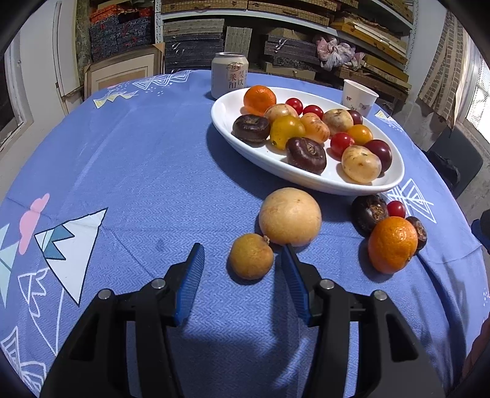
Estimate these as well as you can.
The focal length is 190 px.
Query: Suppose wrapping paper unrolled sideways across the frame reached the red cherry tomato at x=396, y=209 first and the large pale round fruit at x=290, y=221 second. Which edge, right or left, did it start at?
Result: right
Query: Rotate the picture 90 degrees clockwise. Does the large pale round fruit at x=290, y=221 end up below or above the orange tangerine at x=393, y=244?
Result: above
Query: If a reach ended at the orange tangerine at x=393, y=244 instead of the small orange-brown fruit at x=251, y=256, which way must the arm go to fix it, right or left?
Result: left
Query: Suppose the small orange-brown fruit at x=251, y=256 stays put and the red cherry tomato at x=396, y=209 gets nudged away from it. Seen from the camera, does the red cherry tomato at x=396, y=209 slide right or left?
Result: right
